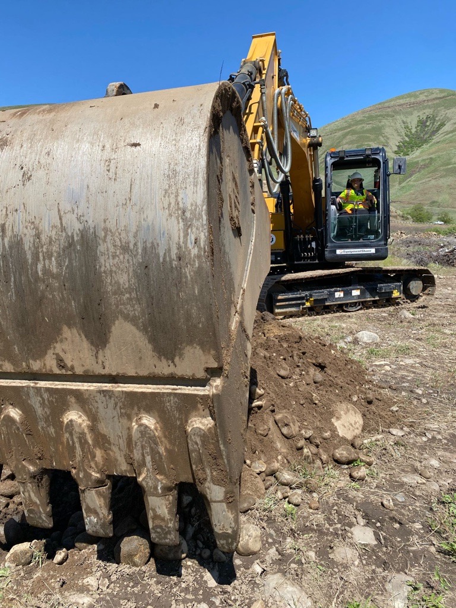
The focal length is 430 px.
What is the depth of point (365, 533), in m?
2.393
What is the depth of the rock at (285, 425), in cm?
304.9
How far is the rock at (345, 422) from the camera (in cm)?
335.5
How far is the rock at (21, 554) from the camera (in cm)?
218.9
